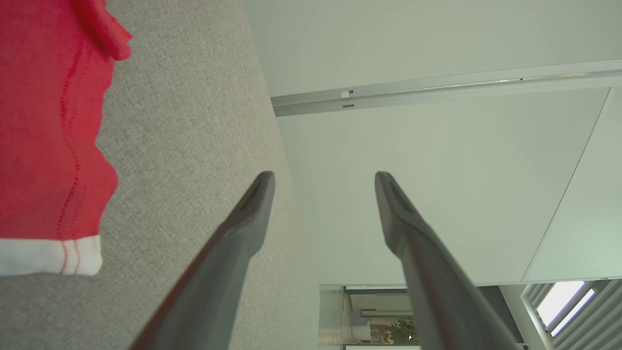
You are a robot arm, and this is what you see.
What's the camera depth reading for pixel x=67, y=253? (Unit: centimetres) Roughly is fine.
11 cm

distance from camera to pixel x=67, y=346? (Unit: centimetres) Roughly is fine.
12 cm

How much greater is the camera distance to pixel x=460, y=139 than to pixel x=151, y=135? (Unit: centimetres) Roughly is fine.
60 cm

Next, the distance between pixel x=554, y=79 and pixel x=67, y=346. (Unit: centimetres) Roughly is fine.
99 cm

